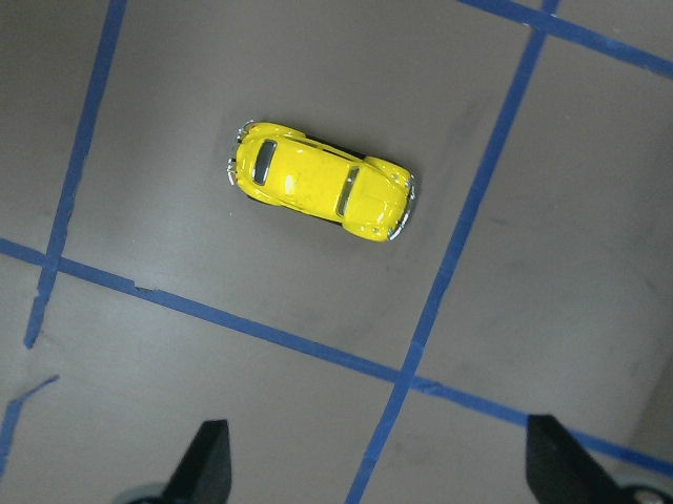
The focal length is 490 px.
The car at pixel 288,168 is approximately 4.4 centimeters in width.
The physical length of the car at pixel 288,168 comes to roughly 11.3 centimeters.
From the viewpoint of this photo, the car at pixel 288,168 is 27.9 centimeters away.
